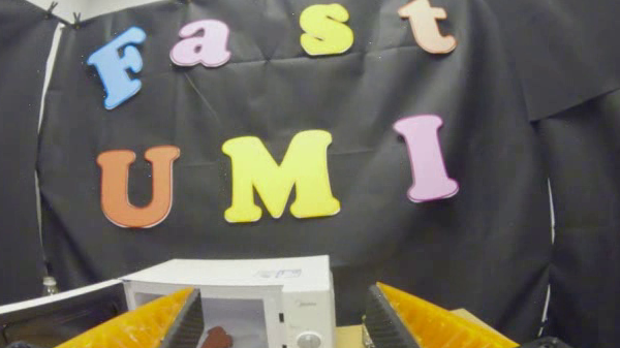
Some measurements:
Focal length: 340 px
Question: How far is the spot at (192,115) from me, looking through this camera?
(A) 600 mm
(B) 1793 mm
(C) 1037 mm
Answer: C

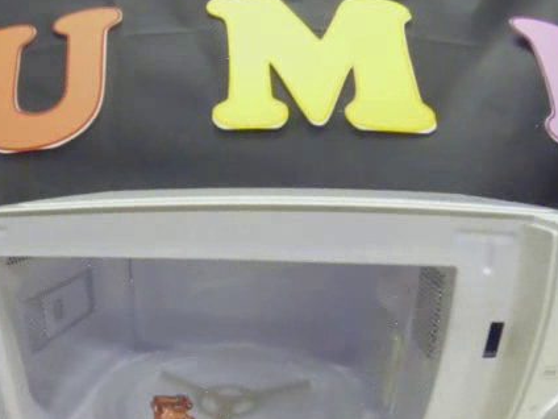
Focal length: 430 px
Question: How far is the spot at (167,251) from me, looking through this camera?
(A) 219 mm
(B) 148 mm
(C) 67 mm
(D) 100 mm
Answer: A

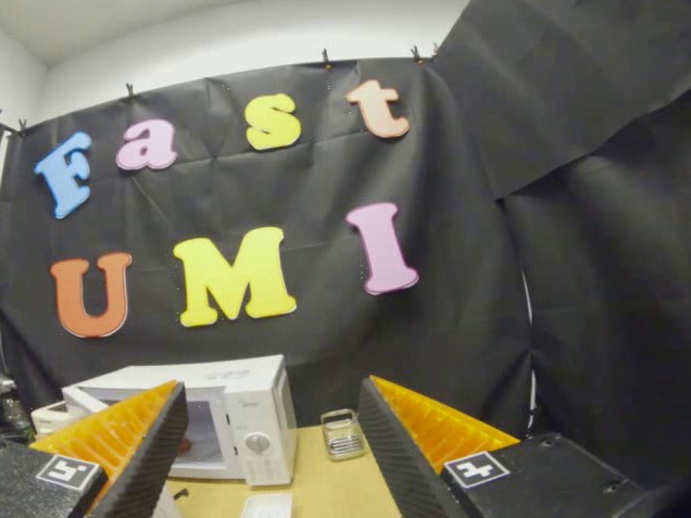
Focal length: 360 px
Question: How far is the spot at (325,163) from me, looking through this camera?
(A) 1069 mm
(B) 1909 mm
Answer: A

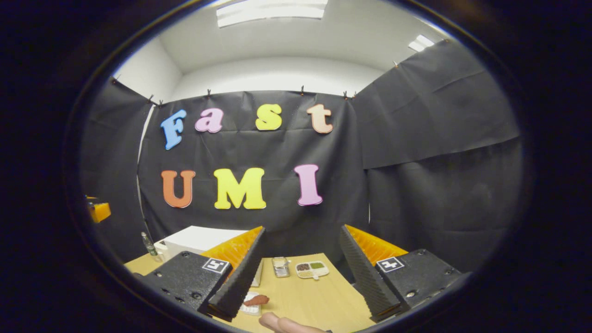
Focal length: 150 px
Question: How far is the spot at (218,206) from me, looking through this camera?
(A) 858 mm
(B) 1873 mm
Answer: A

